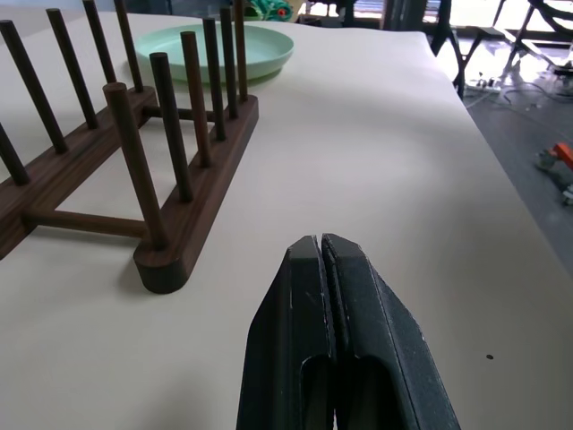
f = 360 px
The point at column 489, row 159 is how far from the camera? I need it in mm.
304

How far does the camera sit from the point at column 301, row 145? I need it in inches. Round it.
12

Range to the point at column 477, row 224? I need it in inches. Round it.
9

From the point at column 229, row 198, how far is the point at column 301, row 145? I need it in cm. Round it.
9

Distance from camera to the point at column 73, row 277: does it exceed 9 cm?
Yes

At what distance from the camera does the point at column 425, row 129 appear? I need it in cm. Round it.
35

